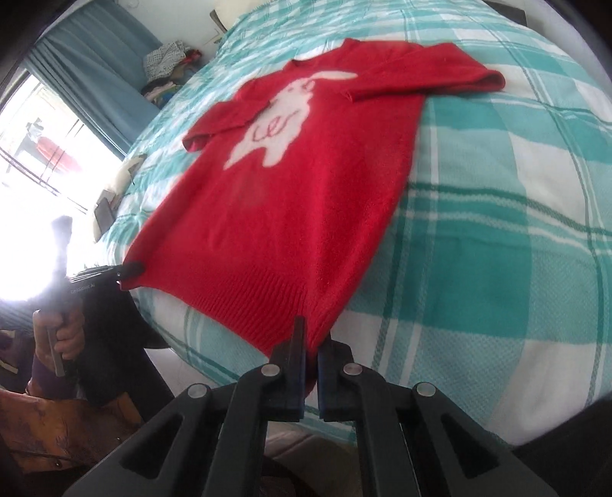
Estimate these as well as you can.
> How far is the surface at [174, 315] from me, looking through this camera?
~22.4 centimeters
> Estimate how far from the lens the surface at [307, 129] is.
~22.7 centimeters
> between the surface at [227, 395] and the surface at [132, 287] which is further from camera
the surface at [132, 287]
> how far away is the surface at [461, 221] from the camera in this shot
~13.0 centimeters
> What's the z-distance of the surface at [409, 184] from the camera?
~15.7 centimeters
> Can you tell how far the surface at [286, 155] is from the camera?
~22.5 centimeters
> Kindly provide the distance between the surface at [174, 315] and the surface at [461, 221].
~27.9 centimeters
